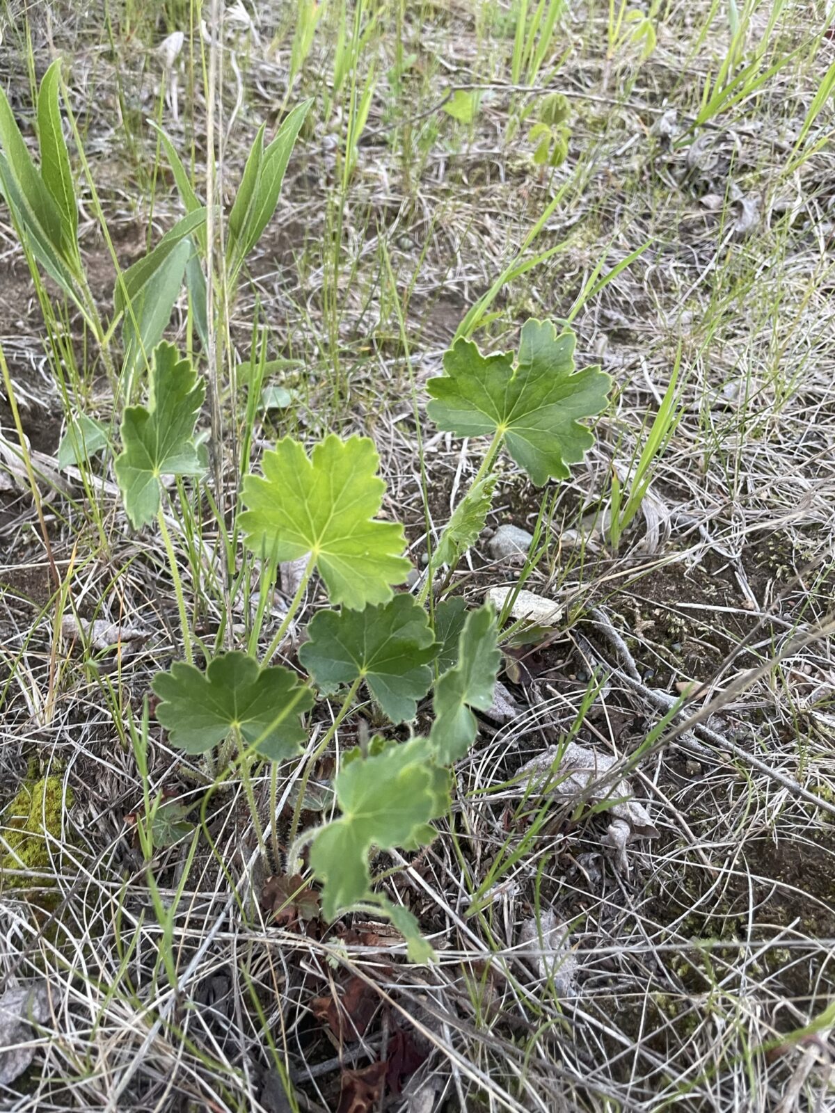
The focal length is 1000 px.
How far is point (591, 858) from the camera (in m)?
0.35
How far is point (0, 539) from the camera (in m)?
0.43
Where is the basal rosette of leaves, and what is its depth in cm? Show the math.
Position in the image: (361, 601)
Endpoints: (294, 868), (459, 343)
Apparent span = sqrt((459 - 294)^2 + (868 - 343)^2) = 550 px
Real span ≈ 16.8 cm
Distance from the camera = focal length * real span / apparent span = 1000 * 16.8 / 550 = 30.5 cm
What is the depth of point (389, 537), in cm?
29.5
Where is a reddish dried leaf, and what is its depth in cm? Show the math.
Position in the image: (403, 1057)
Endpoints: (393, 1093), (410, 1029)
Apparent span = sqrt((410 - 393)^2 + (1093 - 1029)^2) = 66 px
Real span ≈ 2.0 cm
Distance from the camera = focal length * real span / apparent span = 1000 * 2.0 / 66 = 30.3 cm
